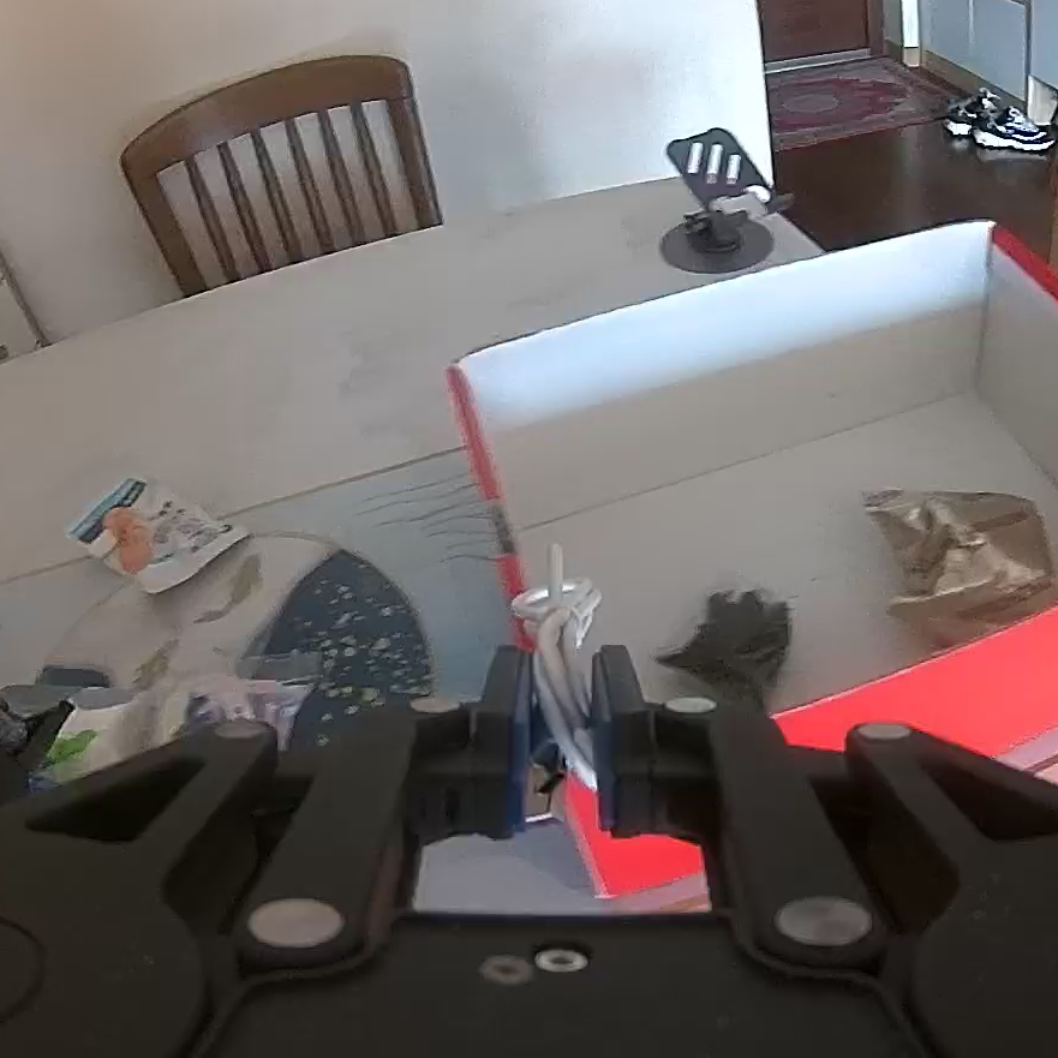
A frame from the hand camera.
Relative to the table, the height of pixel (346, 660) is 0 cm.
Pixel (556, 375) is 9 cm above the table.
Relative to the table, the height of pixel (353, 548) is 0 cm.
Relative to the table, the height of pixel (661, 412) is 5 cm.
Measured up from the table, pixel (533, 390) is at 8 cm.
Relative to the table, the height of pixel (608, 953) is 26 cm.
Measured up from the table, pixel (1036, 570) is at 4 cm.
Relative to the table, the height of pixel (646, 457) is 3 cm.
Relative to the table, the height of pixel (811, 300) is 9 cm.
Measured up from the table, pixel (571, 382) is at 8 cm.
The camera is 32 cm above the table.
